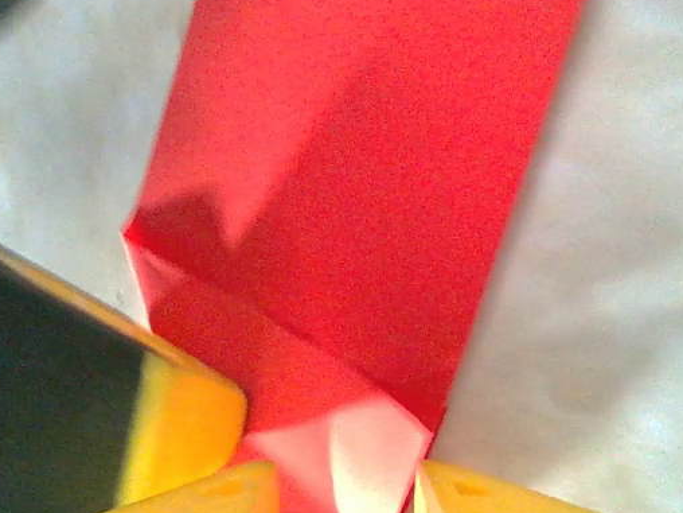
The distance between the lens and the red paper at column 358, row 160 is 121 millimeters.
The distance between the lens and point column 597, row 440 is 95 millimeters.
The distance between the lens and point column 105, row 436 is 88 millimeters.
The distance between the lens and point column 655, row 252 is 95 millimeters.
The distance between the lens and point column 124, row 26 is 156 millimeters.
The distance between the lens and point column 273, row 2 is 134 millimeters.
